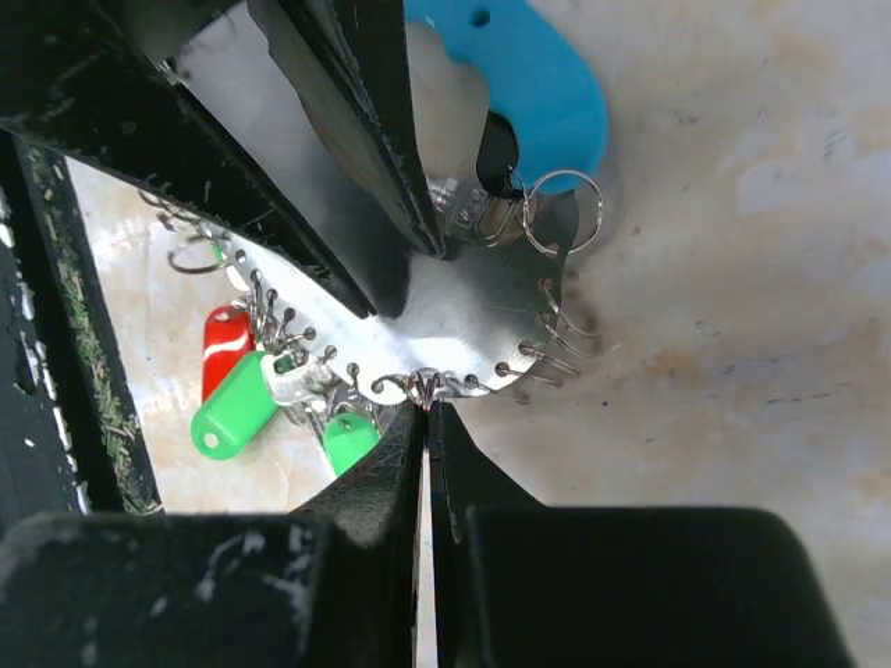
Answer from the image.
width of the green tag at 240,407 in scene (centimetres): 2.2
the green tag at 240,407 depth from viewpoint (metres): 0.198
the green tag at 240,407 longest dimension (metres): 0.037
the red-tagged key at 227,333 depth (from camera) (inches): 8.0
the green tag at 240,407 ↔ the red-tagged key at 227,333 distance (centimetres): 2.8
